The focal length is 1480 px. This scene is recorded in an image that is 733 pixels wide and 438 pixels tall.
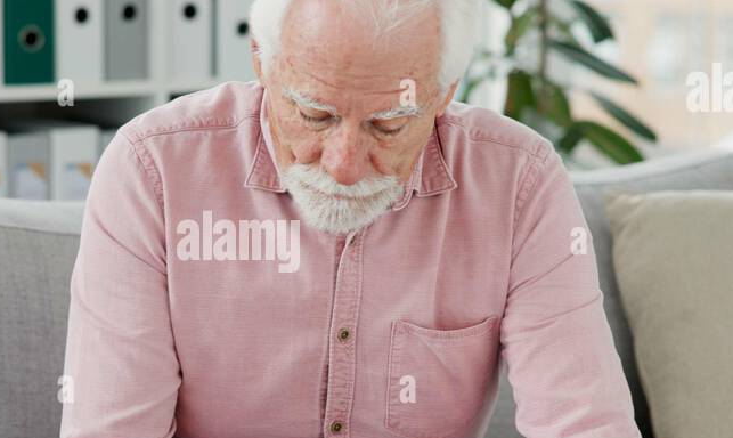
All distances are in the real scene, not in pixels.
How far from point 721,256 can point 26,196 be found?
122 centimetres

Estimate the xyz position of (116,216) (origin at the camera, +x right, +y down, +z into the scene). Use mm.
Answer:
(-253, -3, 1490)

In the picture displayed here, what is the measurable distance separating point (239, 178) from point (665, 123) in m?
2.24

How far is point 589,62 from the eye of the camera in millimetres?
2923

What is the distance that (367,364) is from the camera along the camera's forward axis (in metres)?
1.51

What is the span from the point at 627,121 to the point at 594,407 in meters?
1.55

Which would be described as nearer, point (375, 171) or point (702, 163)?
point (375, 171)

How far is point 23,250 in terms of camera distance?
179 cm

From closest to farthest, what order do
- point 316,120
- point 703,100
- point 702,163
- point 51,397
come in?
point 316,120 < point 51,397 < point 702,163 < point 703,100

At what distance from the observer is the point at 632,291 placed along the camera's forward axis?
2030mm

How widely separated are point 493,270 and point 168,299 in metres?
0.34

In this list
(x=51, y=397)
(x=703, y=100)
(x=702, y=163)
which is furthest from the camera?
(x=703, y=100)

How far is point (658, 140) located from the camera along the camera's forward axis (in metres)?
3.00

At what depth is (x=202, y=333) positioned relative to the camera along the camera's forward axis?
4.88 feet

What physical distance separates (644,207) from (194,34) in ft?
3.43

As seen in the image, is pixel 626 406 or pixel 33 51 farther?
pixel 33 51

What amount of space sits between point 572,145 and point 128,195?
1.56 meters

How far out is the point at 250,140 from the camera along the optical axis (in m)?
1.56

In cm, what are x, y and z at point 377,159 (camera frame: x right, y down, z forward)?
(1, -6, 148)

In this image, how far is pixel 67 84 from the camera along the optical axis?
2.47 meters

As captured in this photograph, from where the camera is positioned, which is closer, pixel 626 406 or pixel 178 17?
pixel 626 406

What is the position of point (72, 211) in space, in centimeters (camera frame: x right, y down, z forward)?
(-38, -1, 187)

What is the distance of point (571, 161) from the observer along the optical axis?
3282 millimetres
